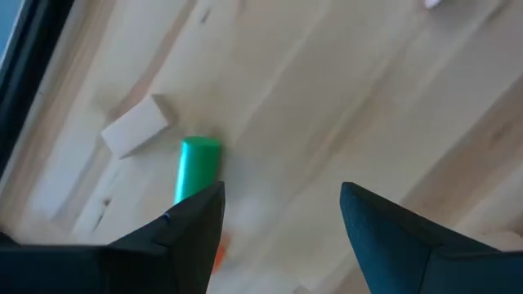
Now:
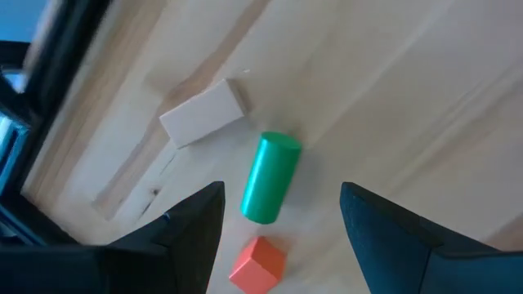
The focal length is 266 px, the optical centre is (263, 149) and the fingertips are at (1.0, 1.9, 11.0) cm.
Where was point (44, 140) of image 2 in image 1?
[7, 164]
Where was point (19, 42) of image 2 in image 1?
out of view
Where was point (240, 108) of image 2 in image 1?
[166, 118]
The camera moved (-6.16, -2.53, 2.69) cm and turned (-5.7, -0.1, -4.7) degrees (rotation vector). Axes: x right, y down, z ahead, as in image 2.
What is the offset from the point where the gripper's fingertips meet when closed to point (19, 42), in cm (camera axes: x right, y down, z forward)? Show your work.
Same point in image 1: out of view, so can't triangulate
Depth ≈ 20.7 cm
Right of the camera ≈ -19.2 cm
Down from the camera ≈ -8.4 cm
Offset = (right, down, depth) - fingertips = (-19.2, -8.4, 20.7) - (1.0, 1.9, 11.0) = (-20.2, -10.3, 9.7) cm
If I closed now, would that point be between the fingertips? no
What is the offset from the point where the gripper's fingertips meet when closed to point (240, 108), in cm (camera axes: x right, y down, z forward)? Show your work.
Same point in image 1: (166, 118)
Lens distortion: small
With the camera's turn undone = (166, 118) rotated by (5.7, 0.1, 4.7) degrees = (169, 83)
Disparity in x = 169 - 240 = -71 px
Pixels from centre = 169 - 263 = -94 px
Depth = (focal length × move right - pixels from centre × move ahead) / disparity = (266 × (-6.16) - (-94) × 2.69) / (-71) = (-1638.56 - (-252.86)) / (-71) = -1385.7 / (-71) = 19.5 cm
Right of the camera = (x - centre x) × depth / focal length = (240 - 263) × 19.5 / 266 = -1.7 cm
Down from the camera = (y - centre y) × depth / focal length = (108 - 149) × 19.5 / 266 = -3.0 cm
Offset = (right, down, depth) - fingertips = (-1.7, -3.0, 19.5) - (1.0, 1.9, 11.0) = (-2.7, -4.9, 8.5) cm
If I closed now, would that point be between the fingertips? no
